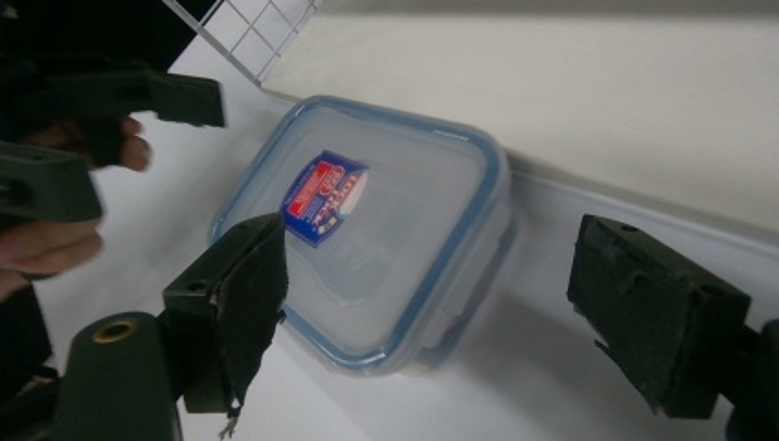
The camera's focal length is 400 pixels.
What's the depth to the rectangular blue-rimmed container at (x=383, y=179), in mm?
146
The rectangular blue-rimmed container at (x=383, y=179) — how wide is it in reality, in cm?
12.1
